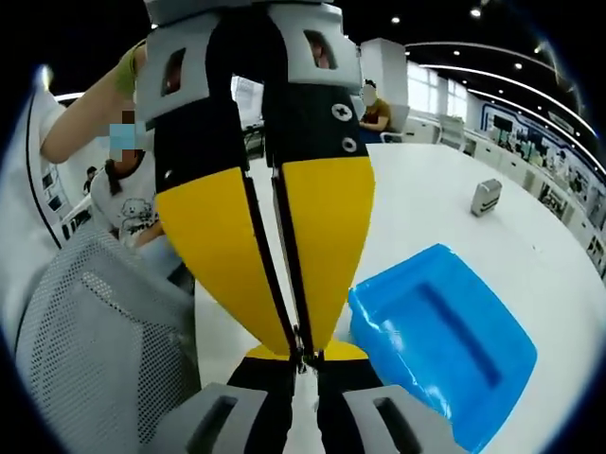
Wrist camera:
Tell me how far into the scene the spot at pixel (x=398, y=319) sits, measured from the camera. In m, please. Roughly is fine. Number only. 0.17
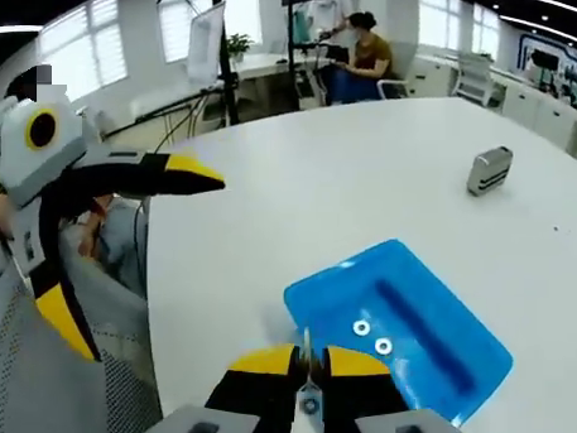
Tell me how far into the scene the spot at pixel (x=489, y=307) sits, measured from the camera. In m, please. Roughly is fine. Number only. 0.22
